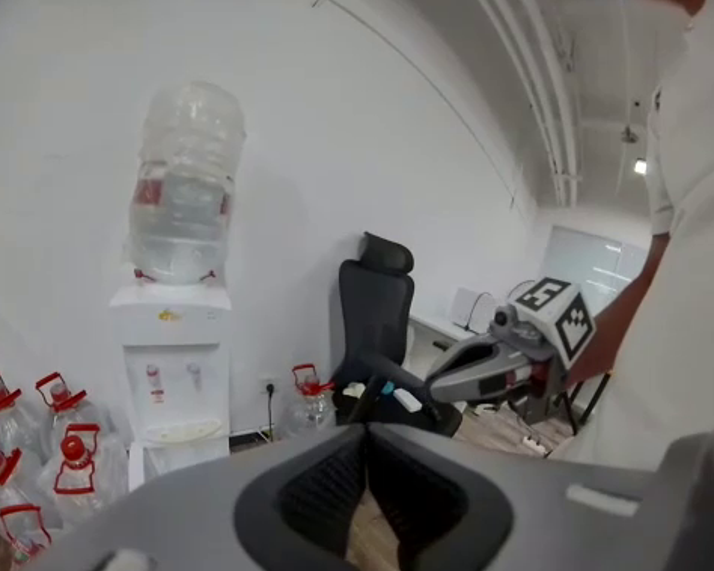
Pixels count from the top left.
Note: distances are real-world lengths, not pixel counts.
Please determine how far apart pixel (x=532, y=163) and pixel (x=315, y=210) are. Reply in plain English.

The distance is about 10.5 feet.

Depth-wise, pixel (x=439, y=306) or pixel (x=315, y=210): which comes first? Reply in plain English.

Should be pixel (x=315, y=210).

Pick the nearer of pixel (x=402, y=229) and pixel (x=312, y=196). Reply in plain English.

Closer: pixel (x=312, y=196)

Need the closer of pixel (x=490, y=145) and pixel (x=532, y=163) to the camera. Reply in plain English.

Pixel (x=490, y=145).

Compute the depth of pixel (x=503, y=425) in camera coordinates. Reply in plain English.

I'd estimate 5.2 feet.

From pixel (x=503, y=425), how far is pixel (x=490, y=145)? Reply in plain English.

~8.0 feet

